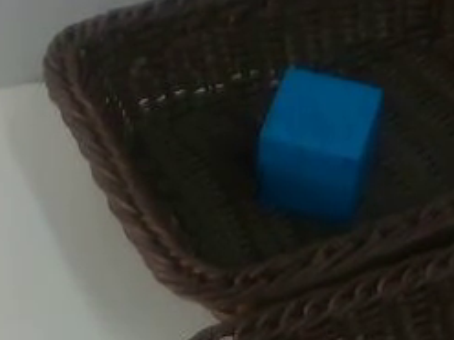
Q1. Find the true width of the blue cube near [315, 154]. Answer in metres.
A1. 0.053 metres

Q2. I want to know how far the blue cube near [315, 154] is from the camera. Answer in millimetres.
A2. 525 millimetres

